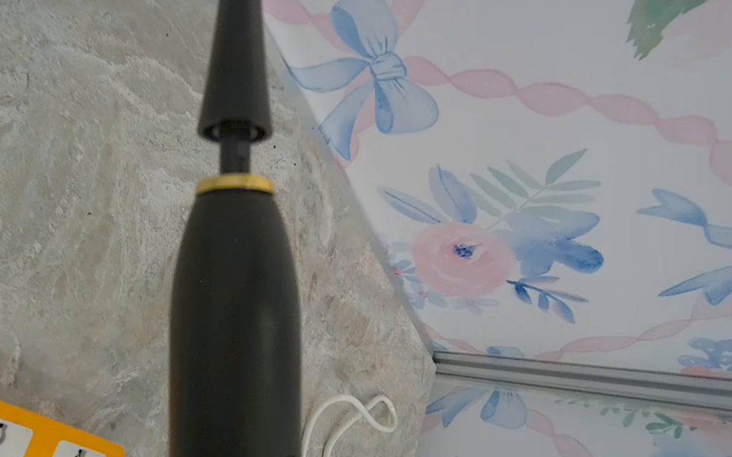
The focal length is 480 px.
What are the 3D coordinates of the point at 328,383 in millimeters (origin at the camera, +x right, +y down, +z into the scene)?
(-42, 159, 517)

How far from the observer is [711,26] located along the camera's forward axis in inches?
16.62

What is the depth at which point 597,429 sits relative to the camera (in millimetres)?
729

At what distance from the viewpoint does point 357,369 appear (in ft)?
1.886

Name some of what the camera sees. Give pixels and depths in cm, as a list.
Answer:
- black electric toothbrush (233,348): 7.2 cm

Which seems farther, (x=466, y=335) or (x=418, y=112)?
(x=466, y=335)

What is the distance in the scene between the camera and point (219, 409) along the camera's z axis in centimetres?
7.0

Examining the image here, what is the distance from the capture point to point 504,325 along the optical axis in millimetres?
747

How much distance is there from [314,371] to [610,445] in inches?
17.51

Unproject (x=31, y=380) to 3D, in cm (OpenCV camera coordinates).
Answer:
(-18.8, 8.0, 23.1)

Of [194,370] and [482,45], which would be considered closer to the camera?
[194,370]

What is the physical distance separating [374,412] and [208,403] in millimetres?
572

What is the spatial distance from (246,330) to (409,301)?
27.59 inches

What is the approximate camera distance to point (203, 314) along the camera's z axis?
0.072 metres

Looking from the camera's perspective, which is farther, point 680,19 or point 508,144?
point 508,144

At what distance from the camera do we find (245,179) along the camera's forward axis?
0.081 m

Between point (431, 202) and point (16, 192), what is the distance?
1.465 feet

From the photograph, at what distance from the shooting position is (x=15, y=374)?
223 mm
